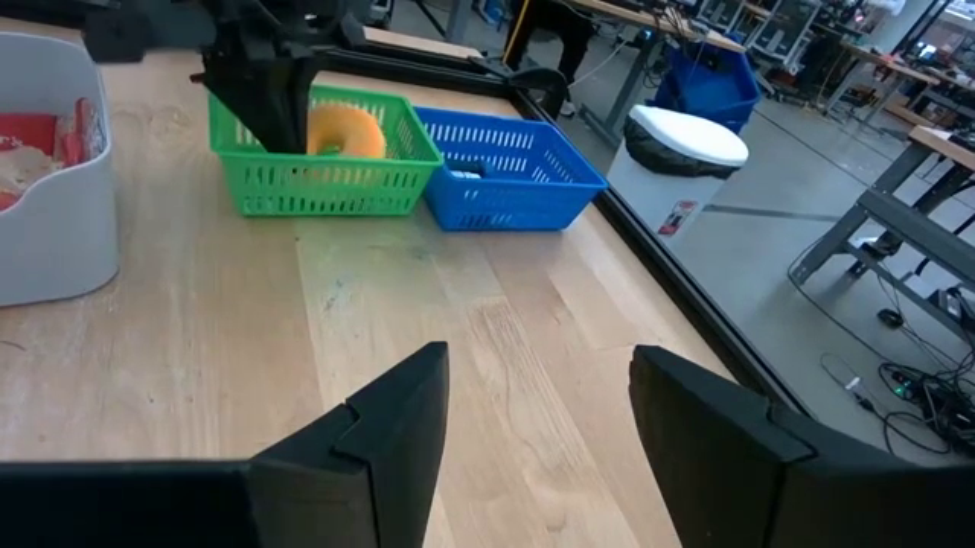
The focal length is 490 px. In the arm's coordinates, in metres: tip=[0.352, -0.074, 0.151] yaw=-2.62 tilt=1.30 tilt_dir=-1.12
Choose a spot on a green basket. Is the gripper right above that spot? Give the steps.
Green basket: at (320, 169)
Where the gripper would land: below the picture
Error right in the picture ≈ -0.106 m
Error up in the picture ≈ 0.234 m
Picture right, in the arm's axes = (cos(yaw), sin(yaw)) = (cos(-2.62), sin(-2.62)) = (-0.867, -0.498)
Picture up, in the arm's axes = (-sin(yaw), cos(yaw)) = (0.498, -0.867)
Move = error right × picture right + error up × picture up = -0.106 × (-0.867, -0.498) + 0.234 × (0.498, -0.867) = (0.208, -0.150) m
Goal = tip + move = (0.352, -0.074) + (0.208, -0.150) = (0.560, -0.224) m
Length of the move = √(0.208² + (-0.150)²) = 0.256 m
Lined up (within 0.02 m)? 0.256 ≥ 0.02, so no
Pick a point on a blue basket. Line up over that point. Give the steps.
Blue basket: at (511, 168)
Where the gripper would land: below the picture
Error right in the picture ≈ 0.042 m
Error up in the picture ≈ 0.386 m
Picture right, in the arm's axes = (cos(yaw), sin(yaw)) = (cos(-2.62), sin(-2.62)) = (-0.867, -0.498)
Picture up, in the arm's axes = (-sin(yaw), cos(yaw)) = (0.498, -0.867)
Move = error right × picture right + error up × picture up = 0.042 × (-0.867, -0.498) + 0.386 × (0.498, -0.867) = (0.156, -0.356) m
Goal = tip + move = (0.352, -0.074) + (0.156, -0.356) = (0.508, -0.430) m
Length of the move = √(0.156² + (-0.356)²) = 0.389 m
Already lined up (within 0.02 m)? 0.389 ≥ 0.02, so no
